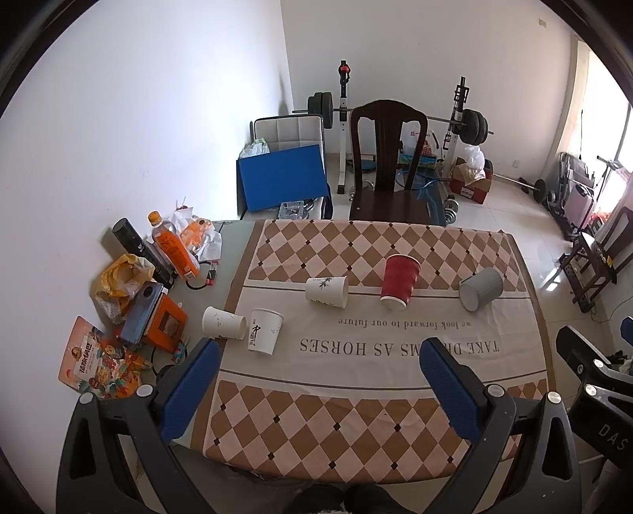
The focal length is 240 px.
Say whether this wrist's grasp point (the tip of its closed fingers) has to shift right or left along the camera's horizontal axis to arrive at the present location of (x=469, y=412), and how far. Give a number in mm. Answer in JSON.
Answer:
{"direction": "right", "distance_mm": 57}

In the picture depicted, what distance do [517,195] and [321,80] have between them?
2.440 meters

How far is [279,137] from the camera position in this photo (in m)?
1.247

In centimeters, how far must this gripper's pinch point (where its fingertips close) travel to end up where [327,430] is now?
39.4

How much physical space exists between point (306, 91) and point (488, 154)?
6.676ft

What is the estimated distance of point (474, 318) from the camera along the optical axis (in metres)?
0.516

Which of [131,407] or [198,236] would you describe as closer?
[131,407]

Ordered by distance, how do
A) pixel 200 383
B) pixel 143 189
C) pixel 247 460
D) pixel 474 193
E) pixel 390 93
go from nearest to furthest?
pixel 200 383 < pixel 247 460 < pixel 143 189 < pixel 390 93 < pixel 474 193

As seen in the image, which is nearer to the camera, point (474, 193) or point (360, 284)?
point (360, 284)

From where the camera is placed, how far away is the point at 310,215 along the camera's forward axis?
4.032ft

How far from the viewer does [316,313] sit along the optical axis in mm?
566

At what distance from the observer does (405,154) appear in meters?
1.888

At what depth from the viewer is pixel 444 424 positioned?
14.92 inches

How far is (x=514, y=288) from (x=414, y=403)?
1.514 feet

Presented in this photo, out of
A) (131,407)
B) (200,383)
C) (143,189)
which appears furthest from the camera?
(143,189)

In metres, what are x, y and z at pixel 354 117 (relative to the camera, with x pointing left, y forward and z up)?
(-0.189, 1.076, 0.780)

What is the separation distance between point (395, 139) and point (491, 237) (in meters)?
0.769

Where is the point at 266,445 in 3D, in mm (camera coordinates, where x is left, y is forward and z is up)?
(103, 386, -354)

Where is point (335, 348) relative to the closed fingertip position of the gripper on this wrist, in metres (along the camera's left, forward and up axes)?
(-0.038, 0.380, -0.141)

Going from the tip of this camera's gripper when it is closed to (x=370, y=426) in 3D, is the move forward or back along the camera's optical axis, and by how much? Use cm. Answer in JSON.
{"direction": "forward", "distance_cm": 27.0}

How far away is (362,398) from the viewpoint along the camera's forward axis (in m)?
0.438

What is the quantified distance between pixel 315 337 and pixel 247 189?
3.066ft

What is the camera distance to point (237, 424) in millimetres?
413

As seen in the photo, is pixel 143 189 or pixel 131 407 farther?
pixel 143 189

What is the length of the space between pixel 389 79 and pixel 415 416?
93.05 inches

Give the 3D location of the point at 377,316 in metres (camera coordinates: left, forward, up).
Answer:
(-0.139, 0.549, -0.111)

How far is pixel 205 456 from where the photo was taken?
0.361 metres
